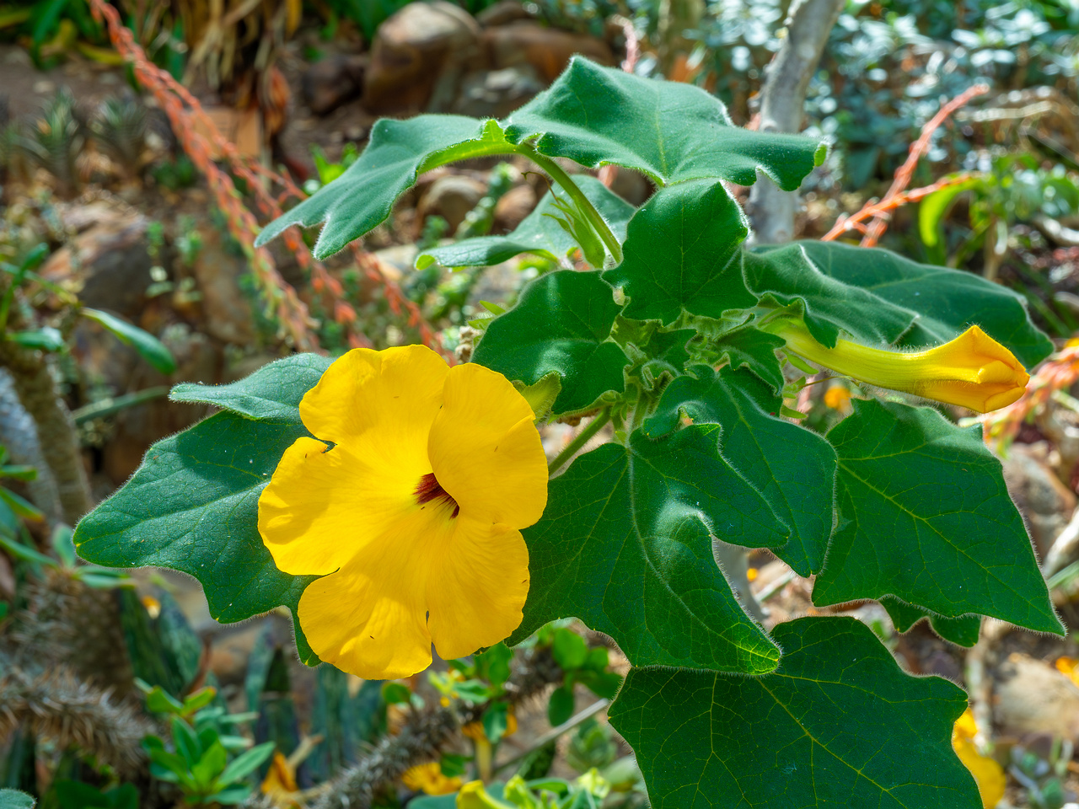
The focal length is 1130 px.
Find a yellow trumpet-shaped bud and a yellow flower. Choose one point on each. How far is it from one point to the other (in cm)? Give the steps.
Yellow trumpet-shaped bud: at (925, 370), depth ≈ 24.4 cm
Yellow flower: at (408, 511), depth ≈ 22.6 cm
Difference in the image plane ≈ 11.3 cm
Depth difference = 24.4 - 22.6 = 1.8 cm
Total distance = √(difference in the image plane² + depth difference²) = √(11.3² + 1.8²) = 11.4 cm
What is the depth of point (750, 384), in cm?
23.0
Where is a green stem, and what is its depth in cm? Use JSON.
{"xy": [577, 199], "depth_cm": 26.3}
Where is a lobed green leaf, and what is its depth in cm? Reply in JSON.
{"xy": [650, 553], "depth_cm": 21.2}
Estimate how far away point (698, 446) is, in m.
0.213
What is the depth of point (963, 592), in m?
0.227
